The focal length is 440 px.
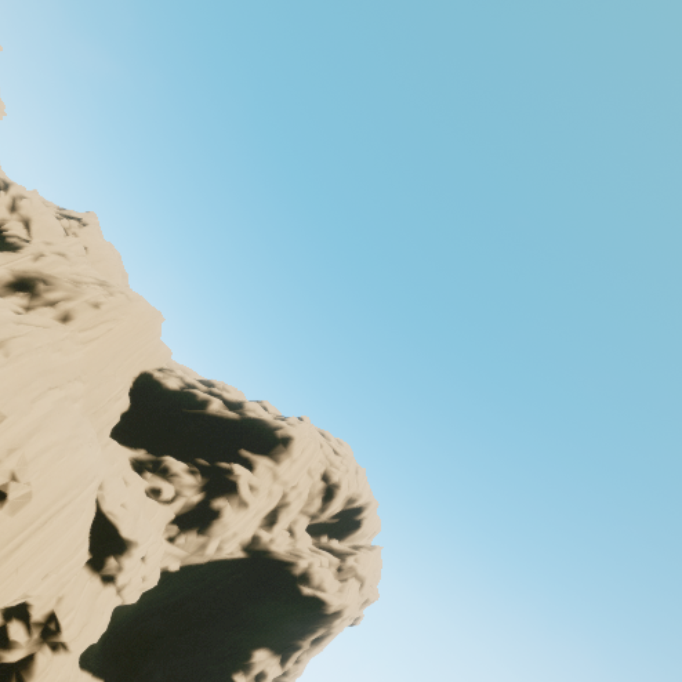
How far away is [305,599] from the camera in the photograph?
124 feet

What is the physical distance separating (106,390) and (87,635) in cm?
1520

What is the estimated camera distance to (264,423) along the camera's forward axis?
38.6 metres

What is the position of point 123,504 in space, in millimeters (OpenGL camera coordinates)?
(-13822, -10361, -26810)

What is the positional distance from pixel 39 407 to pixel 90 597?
13.6m

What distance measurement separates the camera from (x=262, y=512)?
37.3 metres

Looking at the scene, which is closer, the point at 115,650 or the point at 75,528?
the point at 75,528

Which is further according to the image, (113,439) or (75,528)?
(113,439)

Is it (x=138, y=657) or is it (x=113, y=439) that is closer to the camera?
(x=113, y=439)

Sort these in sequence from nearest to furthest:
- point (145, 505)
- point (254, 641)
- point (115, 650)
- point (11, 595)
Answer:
point (11, 595), point (145, 505), point (115, 650), point (254, 641)

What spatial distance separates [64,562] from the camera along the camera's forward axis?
22.2 m

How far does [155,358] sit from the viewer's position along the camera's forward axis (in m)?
40.3

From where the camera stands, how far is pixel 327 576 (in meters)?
39.2

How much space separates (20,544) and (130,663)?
26193mm

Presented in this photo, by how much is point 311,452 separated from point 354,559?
1173 cm

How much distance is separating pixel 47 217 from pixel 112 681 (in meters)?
39.8

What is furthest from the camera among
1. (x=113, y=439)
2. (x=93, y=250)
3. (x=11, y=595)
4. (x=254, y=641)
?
(x=93, y=250)

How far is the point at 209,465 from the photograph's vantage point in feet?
112

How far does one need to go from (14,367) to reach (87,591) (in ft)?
49.7

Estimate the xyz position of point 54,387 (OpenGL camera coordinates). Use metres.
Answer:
(-15.83, -2.58, -23.48)

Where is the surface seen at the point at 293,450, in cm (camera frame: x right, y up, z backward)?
(-437, -976, -3837)

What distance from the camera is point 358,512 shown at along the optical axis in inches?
1766

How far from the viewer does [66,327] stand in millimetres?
27208
